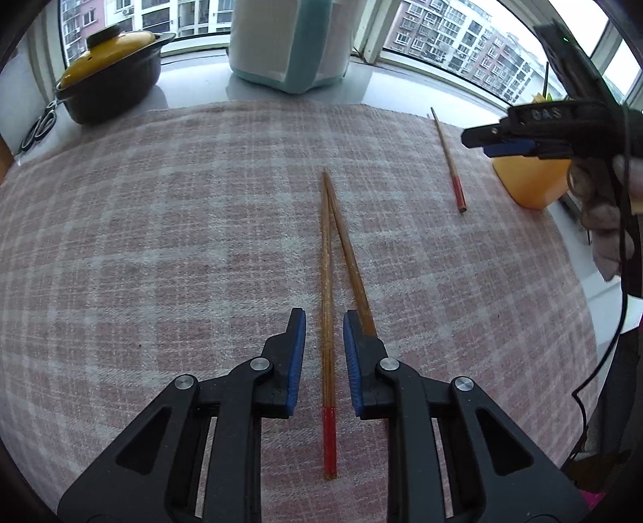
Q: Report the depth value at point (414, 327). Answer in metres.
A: About 0.154 metres
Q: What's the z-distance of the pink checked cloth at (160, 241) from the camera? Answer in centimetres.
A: About 14.2 centimetres
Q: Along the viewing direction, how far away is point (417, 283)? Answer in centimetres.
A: About 16.9 centimetres
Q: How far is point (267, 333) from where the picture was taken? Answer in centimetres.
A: About 13.4 centimetres
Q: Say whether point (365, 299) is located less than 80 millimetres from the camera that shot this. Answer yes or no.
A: No
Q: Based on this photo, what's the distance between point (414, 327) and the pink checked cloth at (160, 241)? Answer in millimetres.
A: About 180 millimetres
